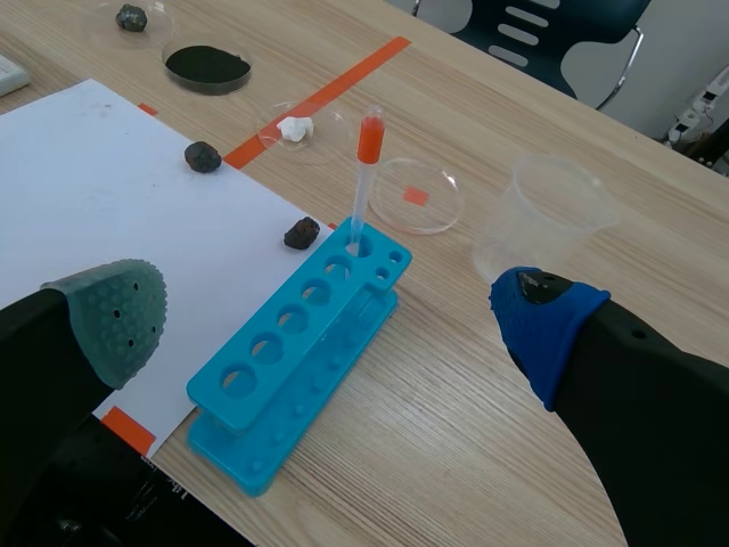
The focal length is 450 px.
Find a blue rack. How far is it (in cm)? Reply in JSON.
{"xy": [269, 381], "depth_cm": 22.5}
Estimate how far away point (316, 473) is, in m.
0.27
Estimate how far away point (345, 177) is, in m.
0.42
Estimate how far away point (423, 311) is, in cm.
35.3
